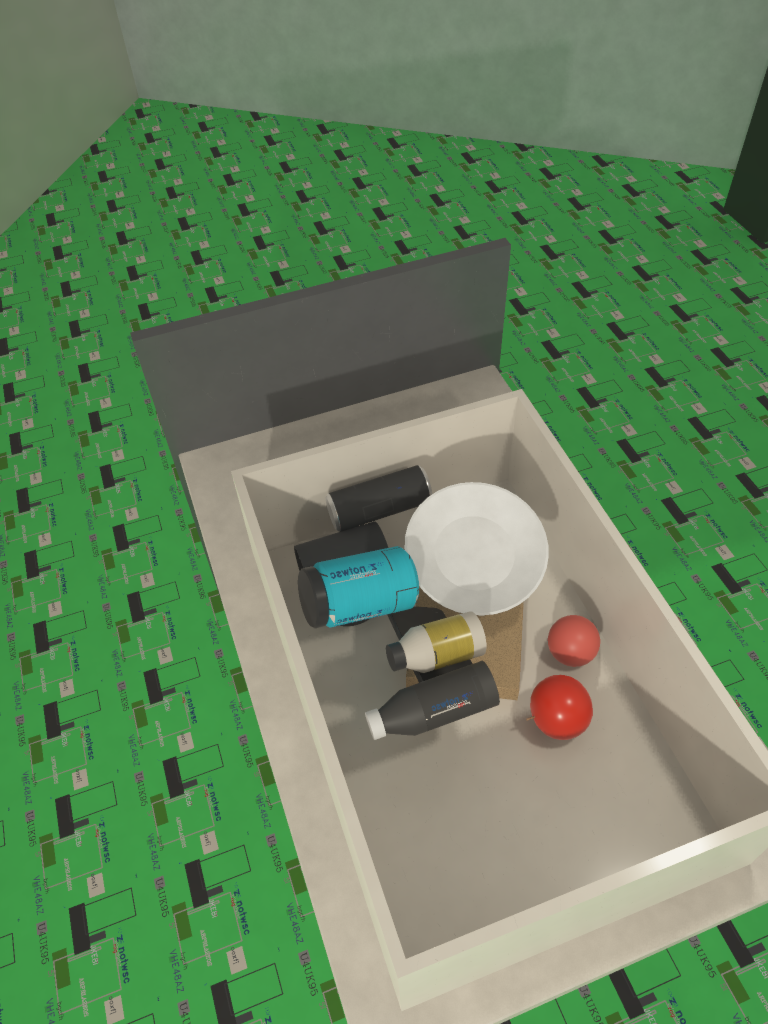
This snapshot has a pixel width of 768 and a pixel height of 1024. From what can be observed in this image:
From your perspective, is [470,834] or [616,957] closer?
[616,957]

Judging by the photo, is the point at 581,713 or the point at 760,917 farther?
the point at 760,917

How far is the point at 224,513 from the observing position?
48.43 inches

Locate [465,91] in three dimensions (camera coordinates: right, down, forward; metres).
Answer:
(0.337, -1.736, 3.473)

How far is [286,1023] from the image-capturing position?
158.8 centimetres

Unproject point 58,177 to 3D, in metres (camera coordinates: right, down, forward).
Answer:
(-1.365, -1.403, 3.527)

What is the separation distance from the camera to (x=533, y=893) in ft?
2.917

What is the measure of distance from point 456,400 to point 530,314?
1.628m

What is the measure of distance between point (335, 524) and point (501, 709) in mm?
311

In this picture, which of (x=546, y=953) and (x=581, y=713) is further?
(x=581, y=713)

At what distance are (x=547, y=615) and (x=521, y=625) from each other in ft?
0.191

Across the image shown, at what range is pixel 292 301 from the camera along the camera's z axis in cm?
117.1

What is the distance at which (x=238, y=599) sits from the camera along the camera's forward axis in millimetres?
1136

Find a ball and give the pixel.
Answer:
(574, 640)

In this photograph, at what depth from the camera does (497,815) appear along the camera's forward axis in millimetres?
941

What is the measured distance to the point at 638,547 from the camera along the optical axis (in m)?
2.245

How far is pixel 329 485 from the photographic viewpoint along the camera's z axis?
112.1 centimetres

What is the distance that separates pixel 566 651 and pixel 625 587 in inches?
4.25
